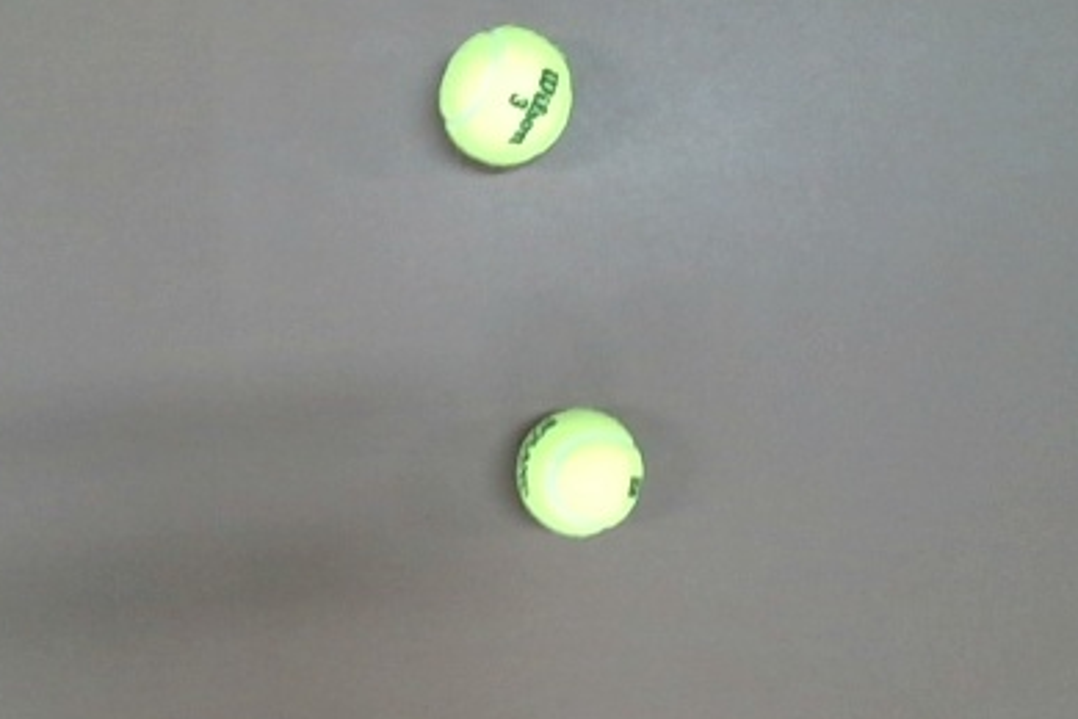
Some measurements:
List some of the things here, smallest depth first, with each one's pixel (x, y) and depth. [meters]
yellow tennis ball: [504, 95]; 0.522 m
yellow tennis ball: [579, 471]; 0.558 m

